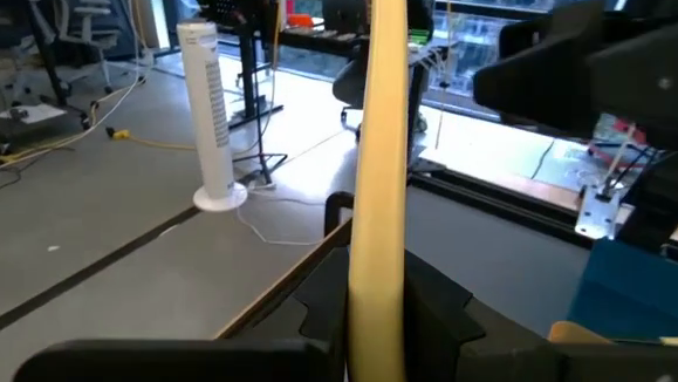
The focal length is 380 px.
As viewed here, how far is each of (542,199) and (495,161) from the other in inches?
79.32

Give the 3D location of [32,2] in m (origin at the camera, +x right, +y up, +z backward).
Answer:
(-2.097, 1.285, -2.544)

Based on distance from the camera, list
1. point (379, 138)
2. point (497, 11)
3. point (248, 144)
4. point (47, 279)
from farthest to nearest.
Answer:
1. point (497, 11)
2. point (248, 144)
3. point (47, 279)
4. point (379, 138)

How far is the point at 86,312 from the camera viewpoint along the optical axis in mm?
1415

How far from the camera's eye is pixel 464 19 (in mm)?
3099

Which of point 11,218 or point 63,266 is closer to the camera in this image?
point 63,266

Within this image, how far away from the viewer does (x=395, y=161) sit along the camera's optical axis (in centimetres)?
8.7

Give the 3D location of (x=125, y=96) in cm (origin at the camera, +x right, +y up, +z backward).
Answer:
(-188.7, 83.5, -330.9)

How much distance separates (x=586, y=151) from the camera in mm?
2743

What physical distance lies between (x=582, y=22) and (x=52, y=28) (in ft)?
13.217

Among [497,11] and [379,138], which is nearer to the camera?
[379,138]

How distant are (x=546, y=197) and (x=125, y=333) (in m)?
1.426

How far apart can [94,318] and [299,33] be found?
166.8 cm

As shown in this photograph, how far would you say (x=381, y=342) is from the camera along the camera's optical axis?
76mm

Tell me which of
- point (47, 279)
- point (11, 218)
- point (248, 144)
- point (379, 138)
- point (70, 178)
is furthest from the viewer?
point (248, 144)

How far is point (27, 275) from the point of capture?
1.547 m

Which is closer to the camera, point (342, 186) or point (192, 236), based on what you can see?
point (192, 236)

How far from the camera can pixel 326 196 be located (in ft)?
7.155

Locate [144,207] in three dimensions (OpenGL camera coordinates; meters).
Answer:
(-1.038, -0.090, -1.993)

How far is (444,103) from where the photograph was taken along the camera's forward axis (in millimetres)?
3303

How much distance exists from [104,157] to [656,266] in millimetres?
2744

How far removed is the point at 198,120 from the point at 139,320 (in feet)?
3.013

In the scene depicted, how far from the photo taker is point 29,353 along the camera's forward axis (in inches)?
49.77
